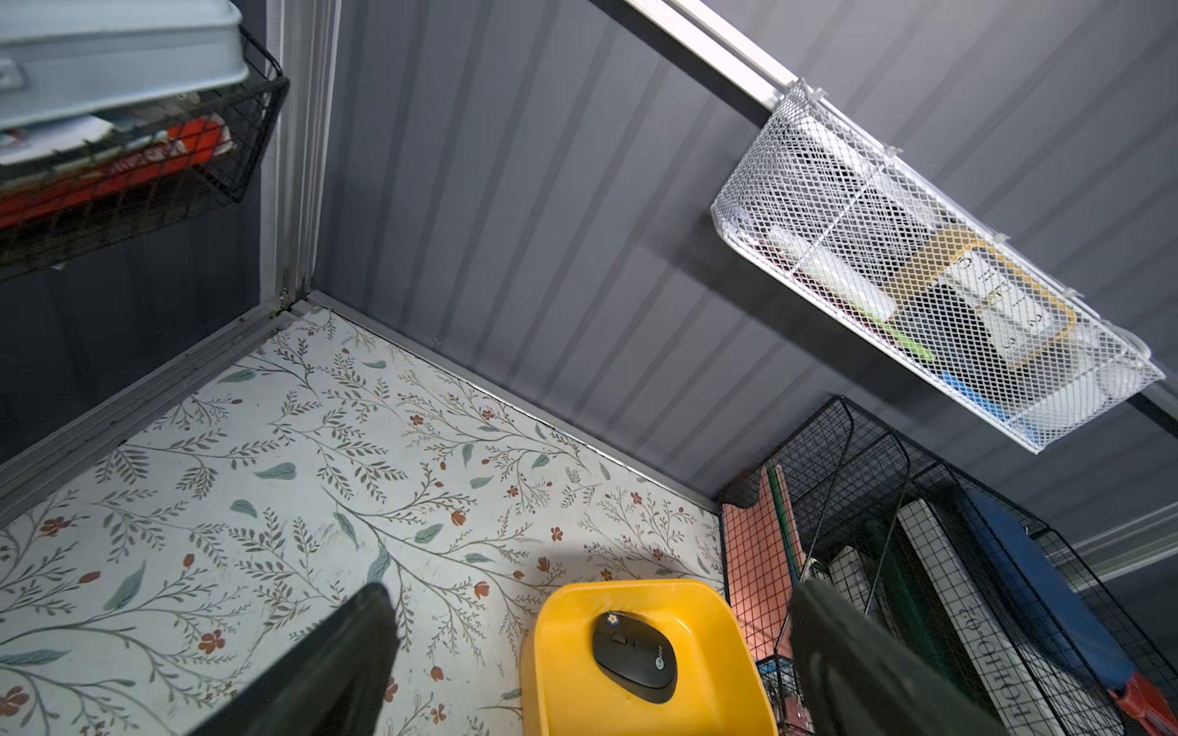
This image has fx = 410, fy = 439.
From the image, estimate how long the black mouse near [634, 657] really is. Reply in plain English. Best guess, 9.1 cm.
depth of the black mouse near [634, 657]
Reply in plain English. Its depth is about 40.9 cm.
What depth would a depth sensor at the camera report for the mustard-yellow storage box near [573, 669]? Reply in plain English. The camera is 39.8 cm from the mustard-yellow storage box near [573, 669].
